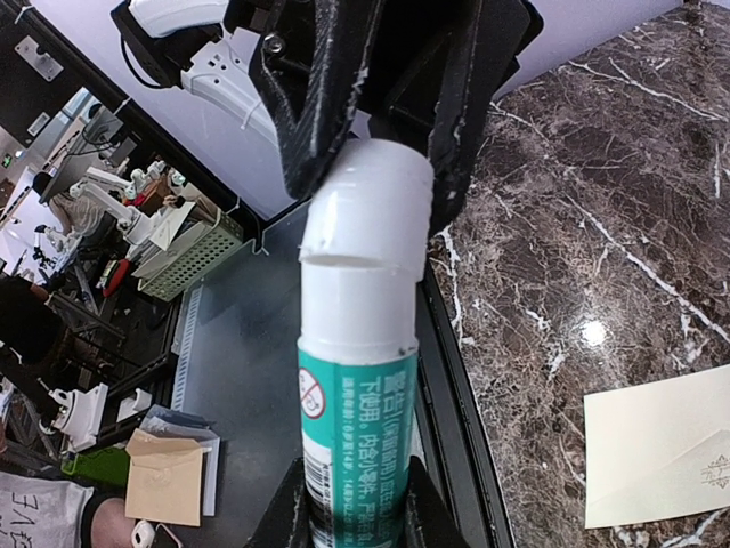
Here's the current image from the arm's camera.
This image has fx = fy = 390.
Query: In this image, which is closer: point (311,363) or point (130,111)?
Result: Point (311,363).
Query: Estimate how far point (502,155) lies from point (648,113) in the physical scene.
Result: Approximately 213 millimeters.
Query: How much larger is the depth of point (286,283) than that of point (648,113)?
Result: Approximately 227 millimeters.
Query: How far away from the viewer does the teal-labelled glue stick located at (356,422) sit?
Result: Approximately 65 millimeters.
